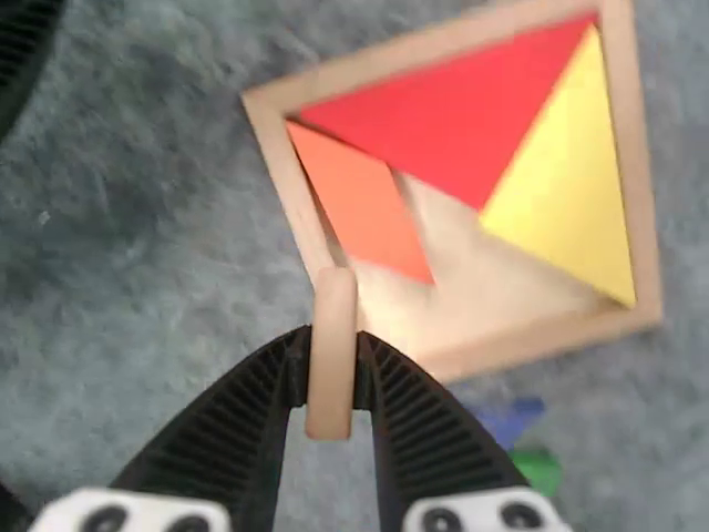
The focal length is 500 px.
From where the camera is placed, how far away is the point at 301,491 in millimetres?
225

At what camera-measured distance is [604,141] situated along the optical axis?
6.55 inches

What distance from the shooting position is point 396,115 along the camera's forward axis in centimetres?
16.2

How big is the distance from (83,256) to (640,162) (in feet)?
0.649

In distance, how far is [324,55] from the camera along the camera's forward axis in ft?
0.538

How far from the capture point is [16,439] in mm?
211

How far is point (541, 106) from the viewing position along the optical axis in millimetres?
162

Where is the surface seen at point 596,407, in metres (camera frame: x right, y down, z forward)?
(0.105, 0.063, 0.215)

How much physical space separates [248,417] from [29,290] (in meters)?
0.138

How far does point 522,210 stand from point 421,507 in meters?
0.123

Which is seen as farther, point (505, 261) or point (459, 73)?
point (505, 261)

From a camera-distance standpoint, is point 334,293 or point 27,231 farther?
point 27,231

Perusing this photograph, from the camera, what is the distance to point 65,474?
0.713ft

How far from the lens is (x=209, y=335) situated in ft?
0.644

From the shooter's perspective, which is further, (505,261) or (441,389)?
(505,261)

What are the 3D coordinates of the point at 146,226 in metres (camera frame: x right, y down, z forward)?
(-0.073, -0.012, 0.182)

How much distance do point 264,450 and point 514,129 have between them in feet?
0.417
